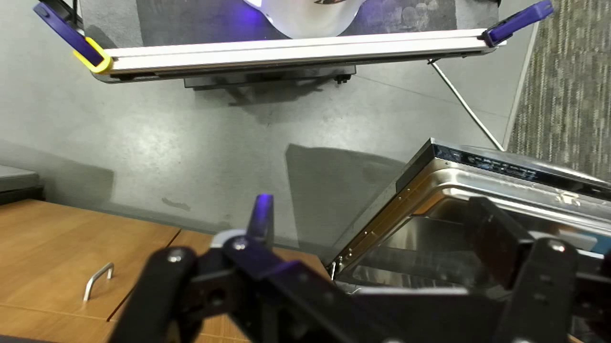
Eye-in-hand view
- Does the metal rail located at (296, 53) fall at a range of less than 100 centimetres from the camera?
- yes
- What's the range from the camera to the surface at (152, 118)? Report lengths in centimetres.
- I'd say 121.6 centimetres.
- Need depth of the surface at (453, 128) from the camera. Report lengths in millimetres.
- 1421 millimetres, roughly.
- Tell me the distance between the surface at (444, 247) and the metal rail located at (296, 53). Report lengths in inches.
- The distance is about 26.9 inches.
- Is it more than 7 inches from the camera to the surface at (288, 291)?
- no
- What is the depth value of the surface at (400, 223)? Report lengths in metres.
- The surface at (400, 223) sits about 0.774 metres away.
